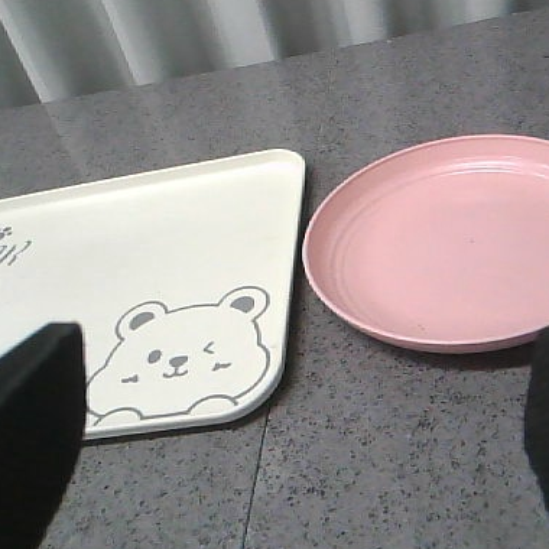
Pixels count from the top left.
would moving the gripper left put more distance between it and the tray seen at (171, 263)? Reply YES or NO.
NO
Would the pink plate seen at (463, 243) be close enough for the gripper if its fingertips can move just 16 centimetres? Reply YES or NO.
NO
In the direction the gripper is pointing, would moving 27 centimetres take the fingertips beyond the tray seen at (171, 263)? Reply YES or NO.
NO
